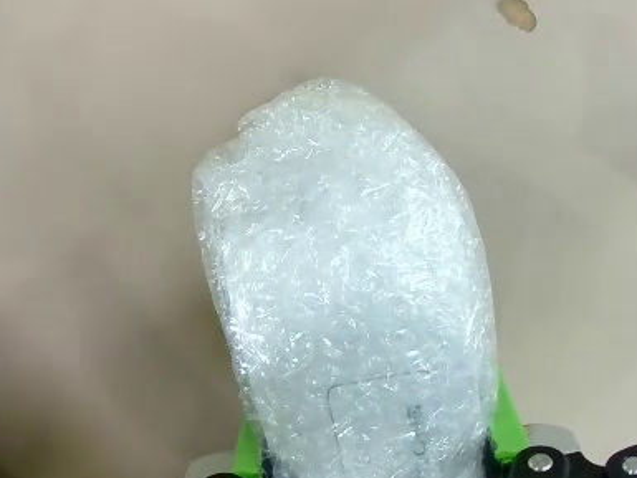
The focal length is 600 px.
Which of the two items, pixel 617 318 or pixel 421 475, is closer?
pixel 421 475

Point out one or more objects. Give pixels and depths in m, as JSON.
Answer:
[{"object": "table", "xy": [63, 78], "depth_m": 0.205}]

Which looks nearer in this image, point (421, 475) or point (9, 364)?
point (421, 475)

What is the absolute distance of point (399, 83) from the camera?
20.4 centimetres

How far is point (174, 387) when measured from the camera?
236 millimetres

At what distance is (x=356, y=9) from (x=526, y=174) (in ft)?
0.282

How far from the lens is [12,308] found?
22.9cm

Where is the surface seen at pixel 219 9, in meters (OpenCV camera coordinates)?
(-0.035, -0.080, 0.198)

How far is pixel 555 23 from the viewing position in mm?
196

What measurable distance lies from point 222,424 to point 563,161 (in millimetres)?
171

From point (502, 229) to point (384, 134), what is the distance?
11.2 cm

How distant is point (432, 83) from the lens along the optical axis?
0.667ft

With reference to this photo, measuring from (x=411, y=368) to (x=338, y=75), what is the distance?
4.80 inches

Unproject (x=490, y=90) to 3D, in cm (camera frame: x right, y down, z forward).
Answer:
(6.1, -5.3, 20.3)

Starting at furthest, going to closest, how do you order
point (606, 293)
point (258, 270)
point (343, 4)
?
1. point (606, 293)
2. point (343, 4)
3. point (258, 270)

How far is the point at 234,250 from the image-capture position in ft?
0.372

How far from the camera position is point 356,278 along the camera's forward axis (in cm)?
11.1

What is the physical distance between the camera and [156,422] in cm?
24.1
